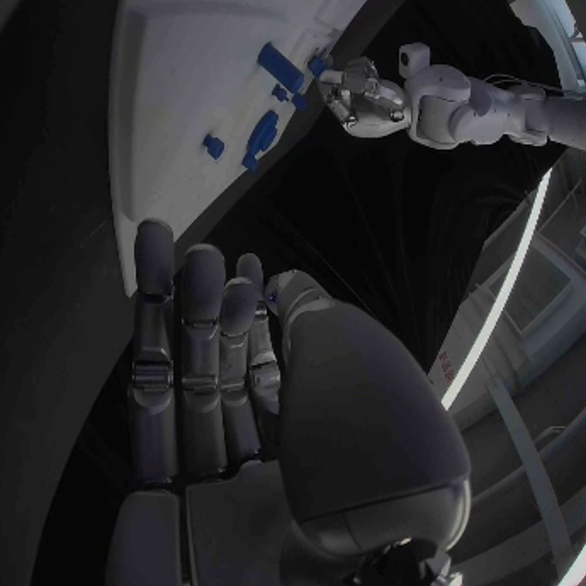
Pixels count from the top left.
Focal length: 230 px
Looking at the spot at <140, 201> and the spot at <245, 84>, the camera sits closer to the spot at <140, 201>.
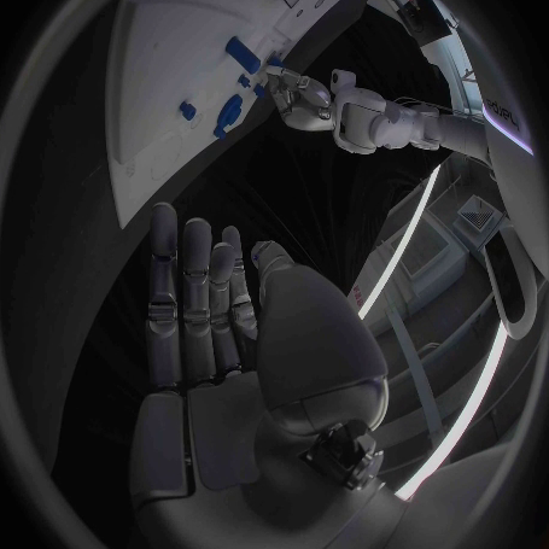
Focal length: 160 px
Looking at the spot at <153, 158> and the spot at <225, 118>, the camera sits closer to the spot at <153, 158>.
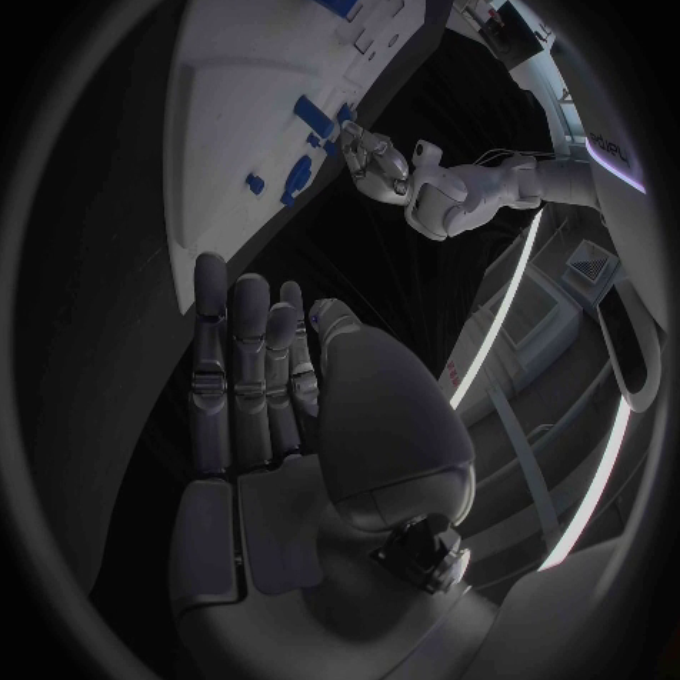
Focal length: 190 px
Looking at the spot at <200, 206> and the spot at <250, 247>, the camera sits closer to the spot at <200, 206>.
